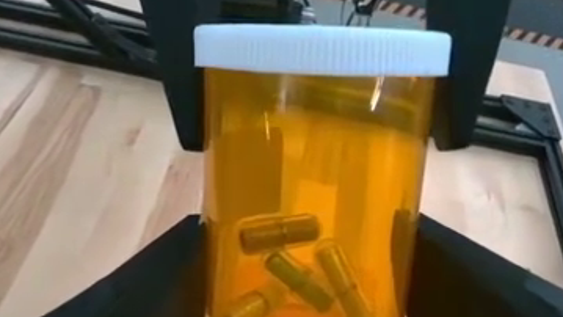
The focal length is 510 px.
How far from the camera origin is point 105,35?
575 mm

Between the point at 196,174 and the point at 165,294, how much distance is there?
45.3 centimetres

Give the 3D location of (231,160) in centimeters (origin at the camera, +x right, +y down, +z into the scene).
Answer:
(-0.9, 0.0, 9.1)

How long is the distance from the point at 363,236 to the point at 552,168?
59.2 cm

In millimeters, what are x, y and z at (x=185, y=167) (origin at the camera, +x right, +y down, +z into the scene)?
(-101, 9, 525)

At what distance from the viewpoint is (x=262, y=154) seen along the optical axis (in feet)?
0.288

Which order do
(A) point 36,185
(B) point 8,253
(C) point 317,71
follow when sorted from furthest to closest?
(A) point 36,185 → (B) point 8,253 → (C) point 317,71

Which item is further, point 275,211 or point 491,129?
point 491,129

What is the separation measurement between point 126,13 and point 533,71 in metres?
0.585

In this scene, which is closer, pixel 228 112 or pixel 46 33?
pixel 228 112

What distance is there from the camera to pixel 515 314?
64mm

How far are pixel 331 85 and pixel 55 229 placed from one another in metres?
0.432

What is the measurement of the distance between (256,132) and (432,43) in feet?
0.105

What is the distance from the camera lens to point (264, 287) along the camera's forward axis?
9.2 cm

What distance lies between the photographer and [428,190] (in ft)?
1.852

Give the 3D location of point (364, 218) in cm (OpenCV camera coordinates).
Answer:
(1.4, 1.0, 8.9)

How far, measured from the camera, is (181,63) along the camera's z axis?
96 millimetres

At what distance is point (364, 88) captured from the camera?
8.3 centimetres

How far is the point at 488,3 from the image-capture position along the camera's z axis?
92mm

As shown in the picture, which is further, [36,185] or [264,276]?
[36,185]

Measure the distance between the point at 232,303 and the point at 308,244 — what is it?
19 millimetres

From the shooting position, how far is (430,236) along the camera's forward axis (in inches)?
3.58

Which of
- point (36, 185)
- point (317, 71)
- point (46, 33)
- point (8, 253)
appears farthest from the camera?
point (46, 33)
